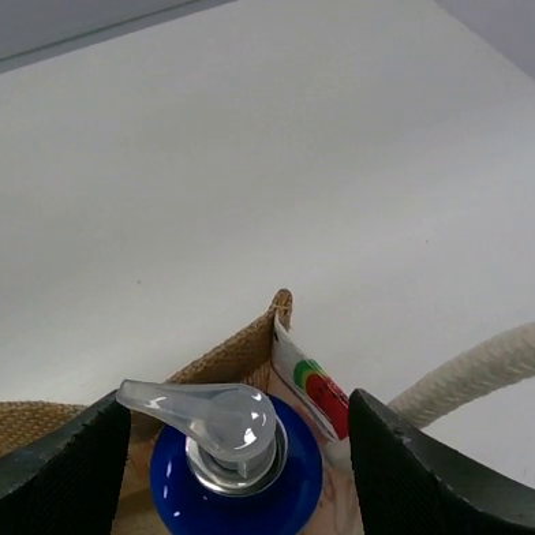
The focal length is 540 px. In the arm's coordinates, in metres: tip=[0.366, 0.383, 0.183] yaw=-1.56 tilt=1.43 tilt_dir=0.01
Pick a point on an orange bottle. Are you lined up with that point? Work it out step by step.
Orange bottle: at (236, 481)
Going straight down, the gripper lands at: (237, 404)
Offset right in the picture ≈ 0.001 m
Offset up in the picture ≈ -0.017 m
Picture right, in the arm's axes = (cos(yaw), sin(yaw)) = (cos(-1.56), sin(-1.56)) = (0.011, -1.000)
Picture up, in the arm's axes = (-sin(yaw), cos(yaw)) = (1.000, 0.011)
Move = offset right * picture right + offset up * picture up = 0.001 * (0.011, -1.000) + (-0.017) * (1.000, 0.011) = (-0.017, -0.001) m
Target = tip + move = (0.366, 0.383) + (-0.017, -0.001) = (0.349, 0.382) m
Distance to move = sqrt((-0.017)^2 + (-0.001)^2) = 0.017 m
Lined up (within 0.02 m)? 0.017 < 0.02, so yes
